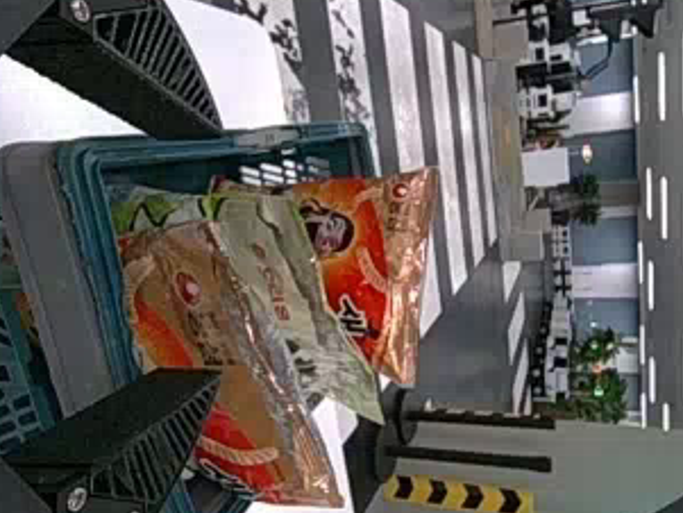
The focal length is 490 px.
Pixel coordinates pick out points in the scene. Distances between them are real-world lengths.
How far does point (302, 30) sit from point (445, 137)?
90.16 inches

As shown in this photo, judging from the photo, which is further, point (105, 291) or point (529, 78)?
point (529, 78)

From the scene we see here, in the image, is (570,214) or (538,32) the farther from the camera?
(570,214)

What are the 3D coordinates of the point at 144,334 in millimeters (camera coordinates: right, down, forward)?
(-85, 34, 223)

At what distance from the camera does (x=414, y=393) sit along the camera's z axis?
318.6 centimetres

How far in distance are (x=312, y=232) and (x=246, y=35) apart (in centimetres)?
29.3

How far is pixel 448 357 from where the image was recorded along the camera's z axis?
156.70 inches

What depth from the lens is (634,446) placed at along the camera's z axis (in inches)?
101.69

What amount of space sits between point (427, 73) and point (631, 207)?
1120.0 centimetres

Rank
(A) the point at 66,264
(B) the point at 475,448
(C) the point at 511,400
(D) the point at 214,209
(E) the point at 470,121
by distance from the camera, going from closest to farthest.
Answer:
(A) the point at 66,264 < (D) the point at 214,209 < (B) the point at 475,448 < (E) the point at 470,121 < (C) the point at 511,400

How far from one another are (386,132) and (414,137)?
1.721 ft

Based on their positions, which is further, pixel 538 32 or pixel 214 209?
pixel 538 32

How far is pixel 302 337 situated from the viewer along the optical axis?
0.838 feet

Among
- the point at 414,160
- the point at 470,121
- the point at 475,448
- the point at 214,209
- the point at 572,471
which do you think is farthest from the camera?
the point at 470,121

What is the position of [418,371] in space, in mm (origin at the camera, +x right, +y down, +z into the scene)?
(524, 771, 3277)

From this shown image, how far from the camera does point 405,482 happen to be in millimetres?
2659

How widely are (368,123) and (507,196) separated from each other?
4.48 metres

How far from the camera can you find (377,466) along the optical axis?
101.37 inches

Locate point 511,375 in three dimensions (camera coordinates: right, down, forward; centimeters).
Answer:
(246.6, 172.9, 690.6)

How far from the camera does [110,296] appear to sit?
0.21 metres

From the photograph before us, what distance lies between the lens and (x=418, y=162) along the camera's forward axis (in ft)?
11.34

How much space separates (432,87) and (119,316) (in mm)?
3962

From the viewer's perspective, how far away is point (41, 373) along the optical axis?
0.25m
